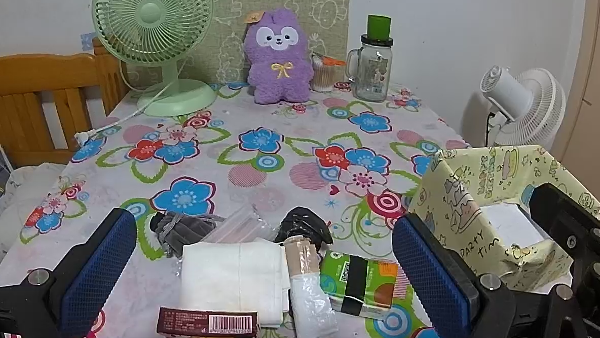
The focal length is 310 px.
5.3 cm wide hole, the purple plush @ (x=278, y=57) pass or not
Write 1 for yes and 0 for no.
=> 0
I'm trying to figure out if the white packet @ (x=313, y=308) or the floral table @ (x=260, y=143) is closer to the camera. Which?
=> the white packet
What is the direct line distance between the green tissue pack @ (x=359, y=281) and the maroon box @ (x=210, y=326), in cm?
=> approx. 13.6 cm
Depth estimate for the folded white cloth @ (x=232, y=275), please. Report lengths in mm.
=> approx. 229 mm
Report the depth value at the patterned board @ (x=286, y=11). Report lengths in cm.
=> approx. 69.2 cm
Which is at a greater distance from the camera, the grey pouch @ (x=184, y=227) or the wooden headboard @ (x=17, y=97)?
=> the wooden headboard
